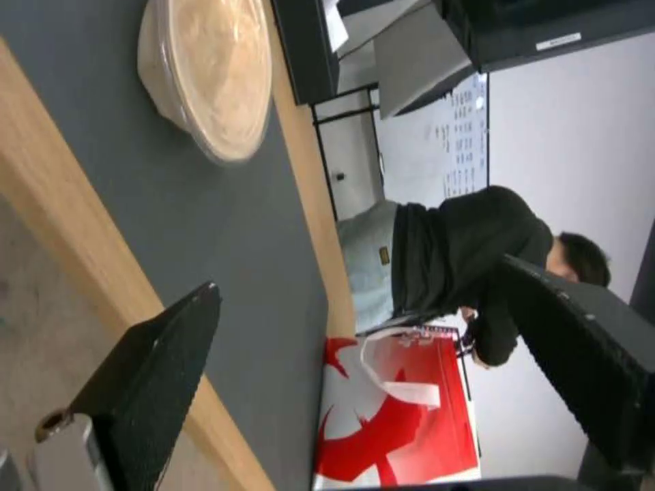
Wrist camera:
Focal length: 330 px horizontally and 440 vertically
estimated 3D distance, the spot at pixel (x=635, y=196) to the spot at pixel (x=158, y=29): 363.9 cm
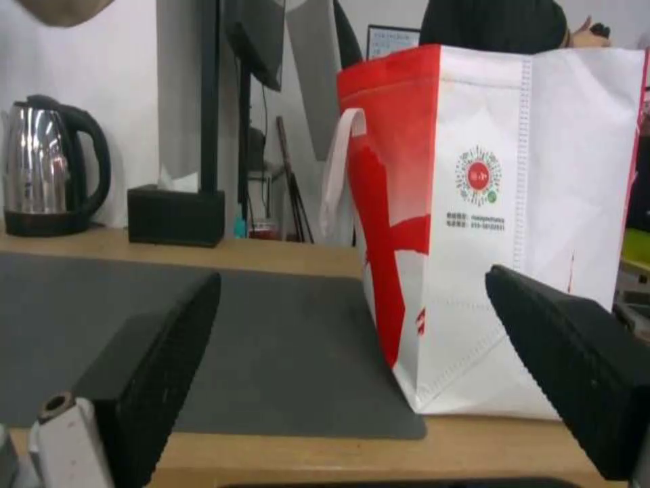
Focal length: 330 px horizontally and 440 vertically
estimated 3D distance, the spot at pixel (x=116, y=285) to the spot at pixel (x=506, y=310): 61.3 cm
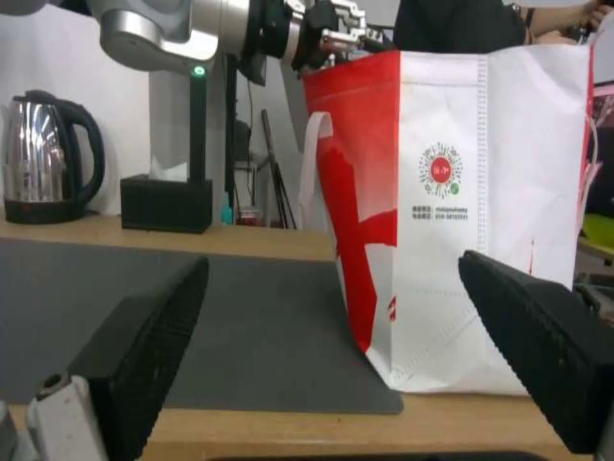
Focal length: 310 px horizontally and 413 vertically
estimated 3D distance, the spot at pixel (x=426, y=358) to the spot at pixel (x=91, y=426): 33.9 cm
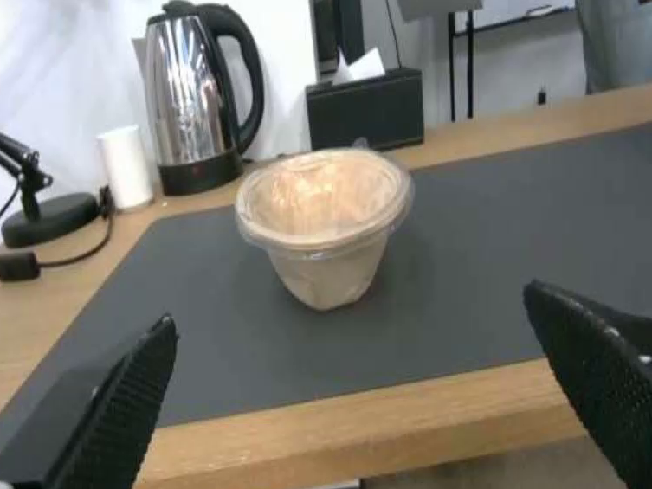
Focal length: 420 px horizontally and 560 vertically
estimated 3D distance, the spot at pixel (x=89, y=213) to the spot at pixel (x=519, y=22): 255.3 cm
